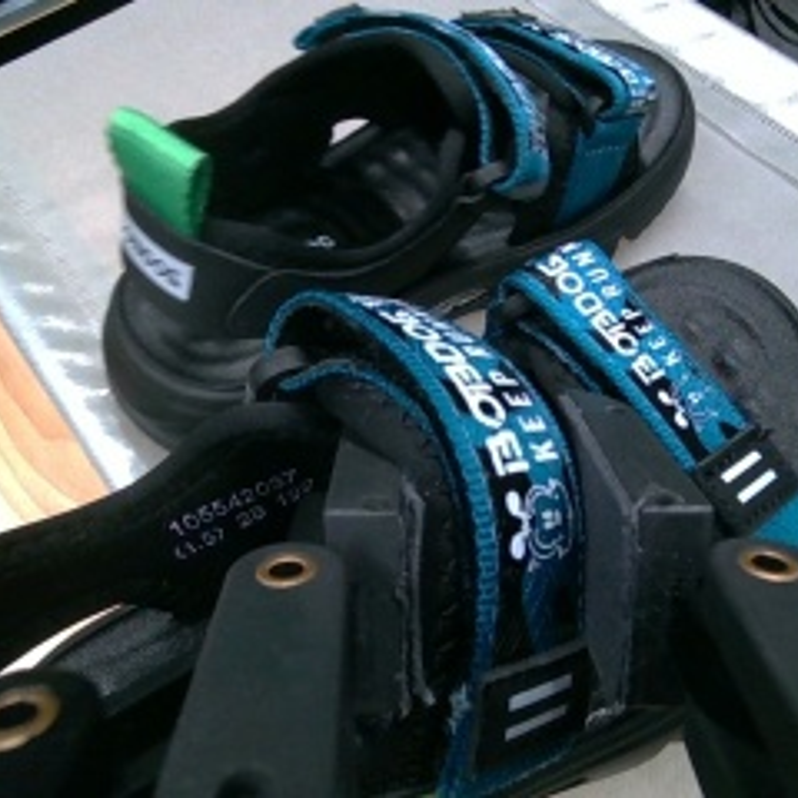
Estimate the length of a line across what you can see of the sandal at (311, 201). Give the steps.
Real size ~ 17.7 cm
Edge pixels: (113, 291), (647, 51)
Size in the image = sqrt((647 - 113)**2 + (291 - 51)**2) = 585 px
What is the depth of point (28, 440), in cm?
41.2
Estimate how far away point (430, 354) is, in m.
0.090
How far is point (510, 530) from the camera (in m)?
0.080
